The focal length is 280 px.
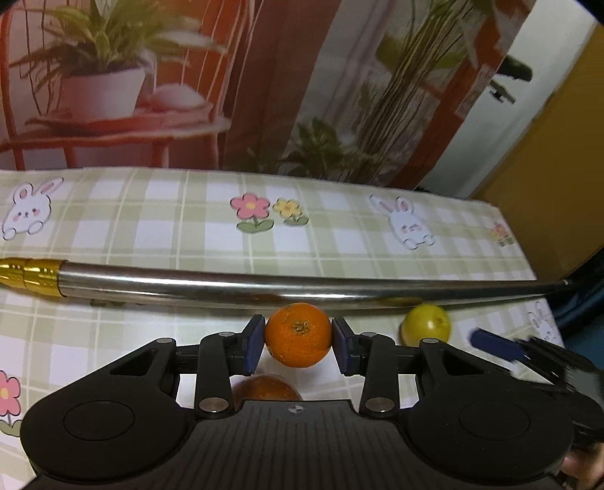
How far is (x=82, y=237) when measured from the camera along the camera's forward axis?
0.21 meters

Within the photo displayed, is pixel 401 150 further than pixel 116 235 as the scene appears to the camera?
Yes

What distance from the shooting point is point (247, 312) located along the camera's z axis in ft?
0.73

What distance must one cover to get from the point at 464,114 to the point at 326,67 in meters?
0.36

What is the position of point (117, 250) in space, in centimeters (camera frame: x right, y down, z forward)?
(-15.9, -0.5, 21.5)

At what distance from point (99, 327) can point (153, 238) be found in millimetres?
96

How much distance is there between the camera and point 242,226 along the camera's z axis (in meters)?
0.27

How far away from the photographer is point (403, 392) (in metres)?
0.22

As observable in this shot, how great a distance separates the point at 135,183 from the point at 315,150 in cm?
36.2

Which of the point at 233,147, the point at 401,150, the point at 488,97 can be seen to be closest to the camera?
the point at 233,147

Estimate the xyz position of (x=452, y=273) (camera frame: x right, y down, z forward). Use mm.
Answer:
(200, 23, 325)

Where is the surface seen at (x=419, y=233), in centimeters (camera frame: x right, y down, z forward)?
(16.1, -2.9, 34.9)

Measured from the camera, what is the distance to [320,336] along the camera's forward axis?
0.449ft

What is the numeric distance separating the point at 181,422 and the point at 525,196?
65.7 cm

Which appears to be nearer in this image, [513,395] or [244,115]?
[513,395]

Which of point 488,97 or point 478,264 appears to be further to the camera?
point 488,97

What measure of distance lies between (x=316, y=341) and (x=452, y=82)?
1.880 feet

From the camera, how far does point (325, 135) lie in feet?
1.65

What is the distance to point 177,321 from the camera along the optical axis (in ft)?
0.66

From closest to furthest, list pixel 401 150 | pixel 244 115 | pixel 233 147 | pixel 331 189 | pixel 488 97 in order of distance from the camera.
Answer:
pixel 331 189
pixel 244 115
pixel 233 147
pixel 401 150
pixel 488 97

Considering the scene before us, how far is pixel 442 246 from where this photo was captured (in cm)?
34.9

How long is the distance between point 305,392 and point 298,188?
0.746 ft

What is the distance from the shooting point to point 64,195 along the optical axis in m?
0.23
